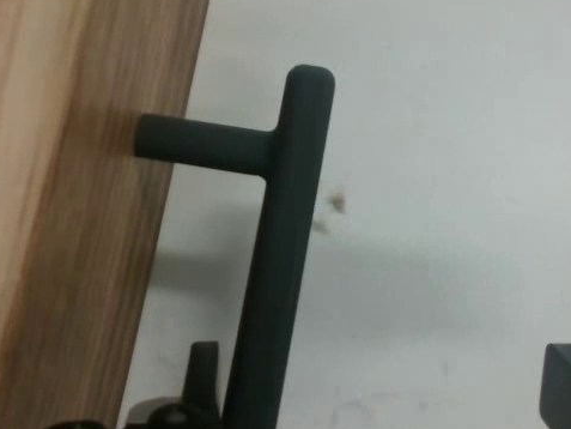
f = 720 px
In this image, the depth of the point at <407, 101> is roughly 289 mm.
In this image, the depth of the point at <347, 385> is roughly 262 mm.
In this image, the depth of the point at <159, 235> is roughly 279 mm.
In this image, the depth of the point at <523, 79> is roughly 289 mm.
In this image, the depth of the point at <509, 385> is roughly 260 mm.
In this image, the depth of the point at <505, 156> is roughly 282 mm.
